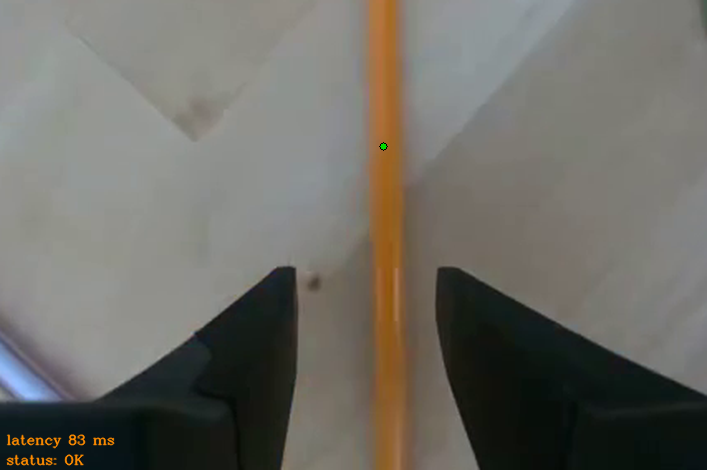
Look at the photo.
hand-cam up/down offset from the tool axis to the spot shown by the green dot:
Up 1.0 inches
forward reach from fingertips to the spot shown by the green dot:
0.9 inches
